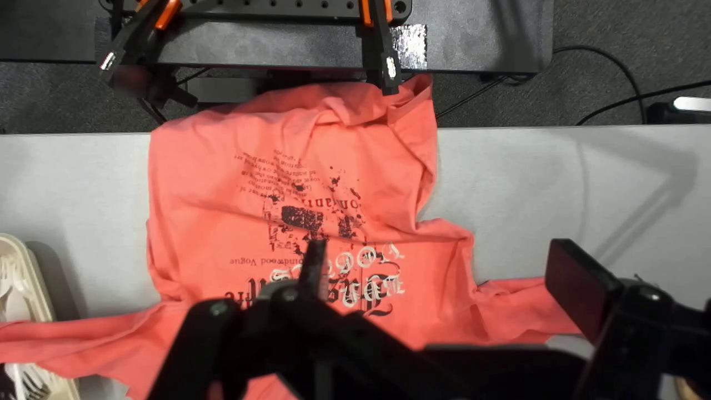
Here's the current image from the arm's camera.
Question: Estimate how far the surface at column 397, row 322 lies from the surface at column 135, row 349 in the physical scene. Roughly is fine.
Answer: ~0.31 m

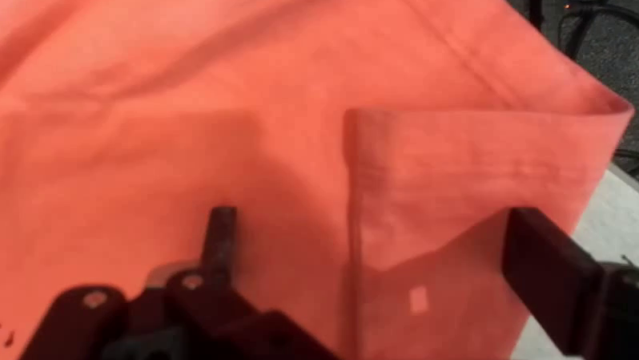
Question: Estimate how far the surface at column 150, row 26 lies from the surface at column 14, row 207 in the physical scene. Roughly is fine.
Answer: ~0.06 m

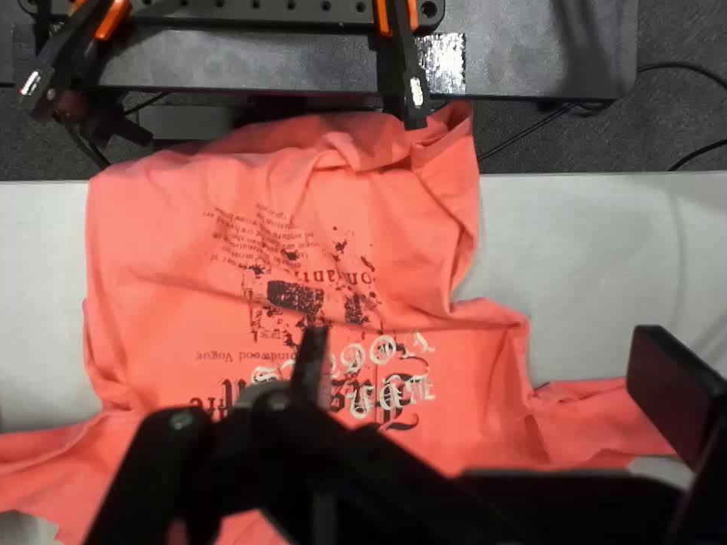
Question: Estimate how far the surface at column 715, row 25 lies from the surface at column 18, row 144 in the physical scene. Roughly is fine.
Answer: ~1.70 m

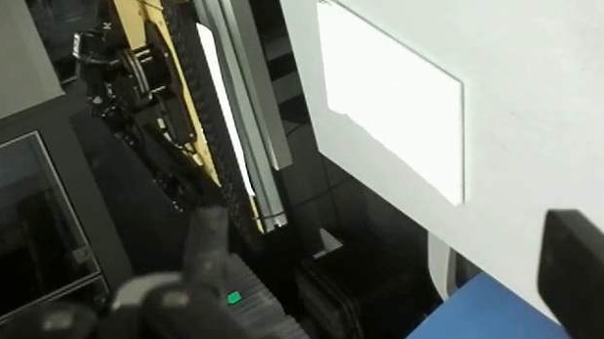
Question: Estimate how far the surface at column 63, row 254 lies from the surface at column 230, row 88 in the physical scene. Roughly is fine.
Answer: ~2.42 m

